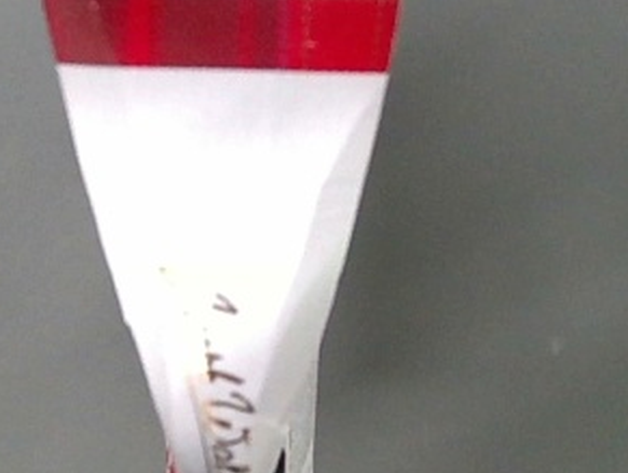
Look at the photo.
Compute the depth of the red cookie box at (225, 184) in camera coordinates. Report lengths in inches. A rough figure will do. ~5 inches.
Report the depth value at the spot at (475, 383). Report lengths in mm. ~435 millimeters.
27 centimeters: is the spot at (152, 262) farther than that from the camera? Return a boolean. False
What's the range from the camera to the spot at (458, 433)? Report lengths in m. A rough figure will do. ~0.45 meters.
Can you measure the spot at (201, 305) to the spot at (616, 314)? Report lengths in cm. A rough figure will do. ~35 centimeters.
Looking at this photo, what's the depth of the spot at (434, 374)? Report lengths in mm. ~431 millimeters.
